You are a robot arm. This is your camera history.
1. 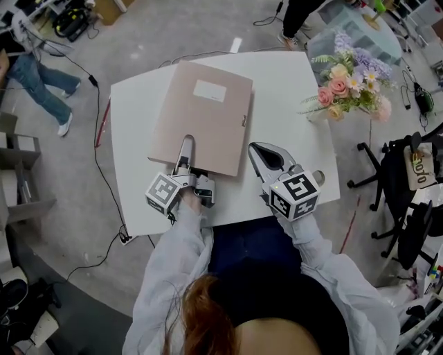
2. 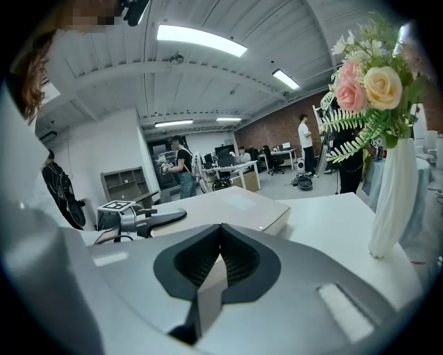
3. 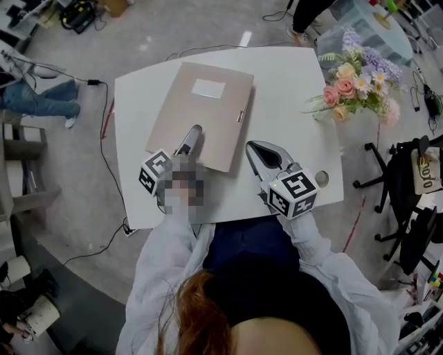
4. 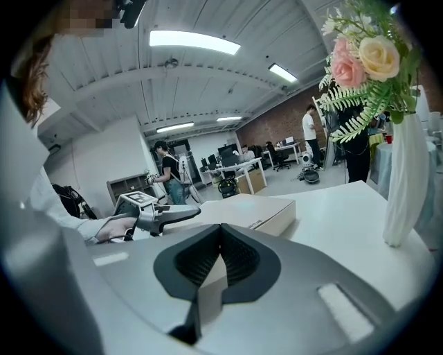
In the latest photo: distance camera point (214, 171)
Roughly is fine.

3.5 metres

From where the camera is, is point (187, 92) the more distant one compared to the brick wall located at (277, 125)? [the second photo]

no

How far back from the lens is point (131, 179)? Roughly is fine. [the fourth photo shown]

1.7 metres

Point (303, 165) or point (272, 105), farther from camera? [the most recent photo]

point (272, 105)

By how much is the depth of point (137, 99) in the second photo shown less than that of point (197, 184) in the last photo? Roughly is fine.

2.9 metres

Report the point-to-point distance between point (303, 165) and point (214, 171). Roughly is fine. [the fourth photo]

2.8 metres

